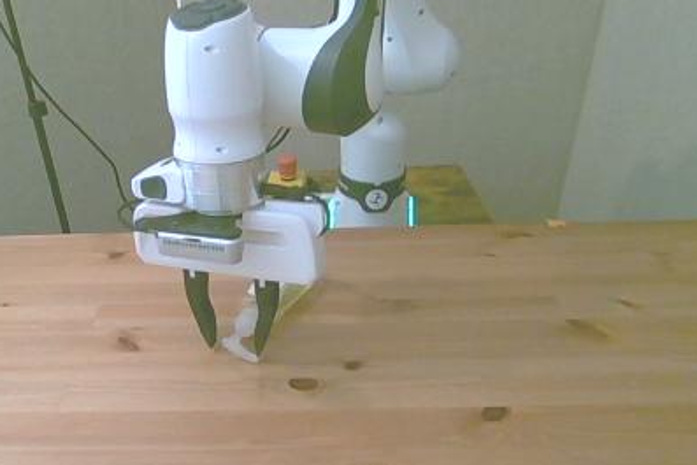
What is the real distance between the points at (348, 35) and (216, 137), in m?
0.151
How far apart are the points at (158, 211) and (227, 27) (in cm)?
19.7
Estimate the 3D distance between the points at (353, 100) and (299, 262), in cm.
15.8
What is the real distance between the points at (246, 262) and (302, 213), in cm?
8.0
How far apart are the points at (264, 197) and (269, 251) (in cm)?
5.3
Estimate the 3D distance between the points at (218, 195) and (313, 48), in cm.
16.0
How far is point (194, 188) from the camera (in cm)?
63.6
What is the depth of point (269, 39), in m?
0.652
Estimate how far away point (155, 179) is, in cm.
66.0
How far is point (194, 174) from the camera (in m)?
0.629
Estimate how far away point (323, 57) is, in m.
0.621
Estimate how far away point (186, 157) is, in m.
0.625
